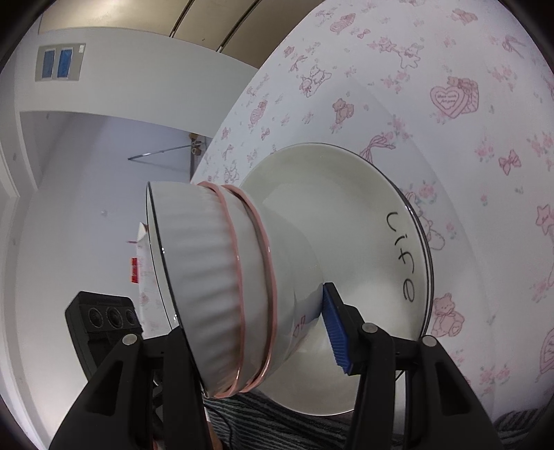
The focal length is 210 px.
Question: Give me the depth of the ribbed top bowl seen at (197, 277).
a) 12 inches
b) 6 inches
c) 3 inches
Answer: c) 3 inches

Question: In this picture, how far from the camera is the surface at (164, 90)?
a) 46 inches
b) 80 inches
Answer: a) 46 inches

Question: what is distance of the surface at (286, 113) to the camera
a) 6 inches
b) 9 inches
Answer: b) 9 inches

Question: The surface at (103, 202) — depth?
a) 44 inches
b) 130 inches
c) 76 inches
Answer: c) 76 inches

Question: Which one's further back, the surface at (197, 138) or the surface at (437, 220)?
a) the surface at (437, 220)
b) the surface at (197, 138)
Answer: b) the surface at (197, 138)

Question: I'd like the distance from the camera to the surface at (182, 216).
a) 7 inches
b) 14 inches
c) 3 inches
Answer: c) 3 inches

